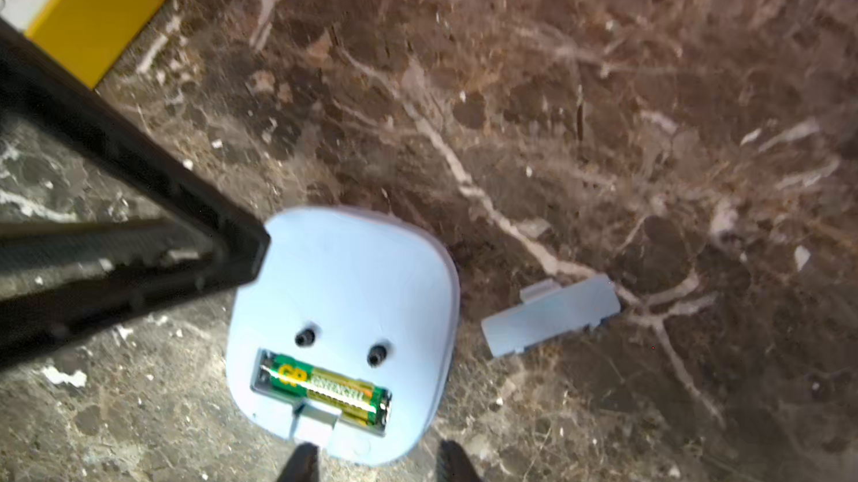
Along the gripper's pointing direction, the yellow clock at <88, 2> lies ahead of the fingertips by 6.5 in.
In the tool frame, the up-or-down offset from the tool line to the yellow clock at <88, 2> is 4.0 in up.
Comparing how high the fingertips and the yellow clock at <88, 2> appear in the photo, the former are lower.
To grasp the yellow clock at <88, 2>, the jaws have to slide left.
